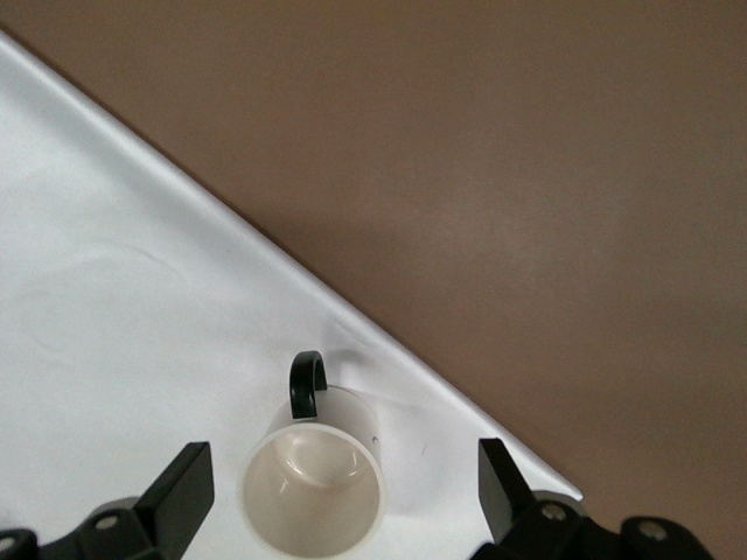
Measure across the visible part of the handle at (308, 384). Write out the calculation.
True size ≈ 4.6 cm
Opposite edges: (308, 351), (308, 418)
Apparent size = 418 − 351 = 67 px
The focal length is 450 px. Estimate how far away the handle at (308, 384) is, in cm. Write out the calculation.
Distance = focal length × true size / apparent size = 450 × 4.6 / 67 = 30.9 cm
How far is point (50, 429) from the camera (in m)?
0.363
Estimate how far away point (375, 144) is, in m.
0.346
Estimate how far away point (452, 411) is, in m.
0.362
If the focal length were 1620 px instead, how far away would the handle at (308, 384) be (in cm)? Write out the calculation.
Distance = focal length × true size / apparent size = 1620 × 4.6 / 67 = 111.2 cm
